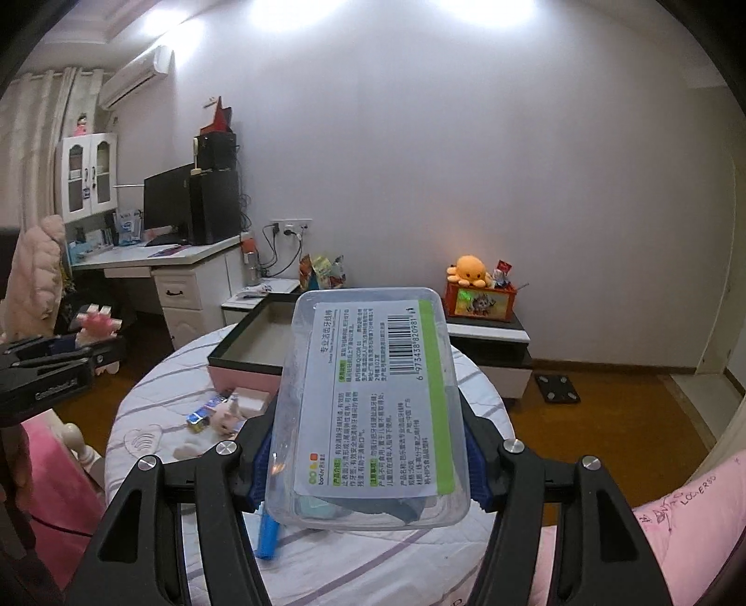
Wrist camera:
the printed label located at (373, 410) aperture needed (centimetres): 4.6
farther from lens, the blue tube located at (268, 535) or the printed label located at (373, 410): blue tube
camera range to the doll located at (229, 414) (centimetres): 28.8
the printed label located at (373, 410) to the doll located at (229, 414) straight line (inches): 10.6
